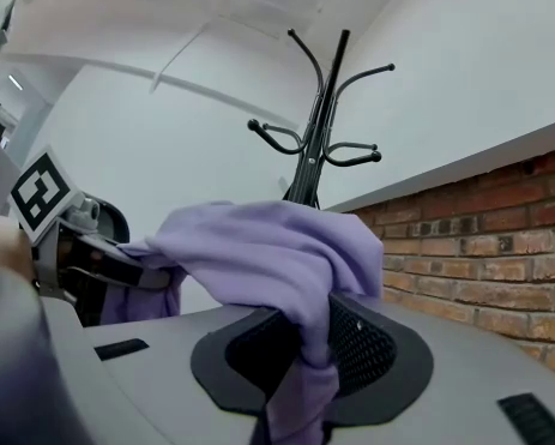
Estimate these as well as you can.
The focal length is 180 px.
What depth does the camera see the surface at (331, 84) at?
0.249 m
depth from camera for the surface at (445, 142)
0.285 m
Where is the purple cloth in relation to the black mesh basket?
Draped over and into it
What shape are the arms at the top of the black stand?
They are curved like hooks, with rounded tips.
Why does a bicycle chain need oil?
Oil reduces friction between its links and helps keep it from rusting.
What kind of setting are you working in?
Indoors, by white and brick walls
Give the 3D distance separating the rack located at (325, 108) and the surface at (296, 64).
1.677 m
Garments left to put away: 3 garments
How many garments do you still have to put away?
3 garments
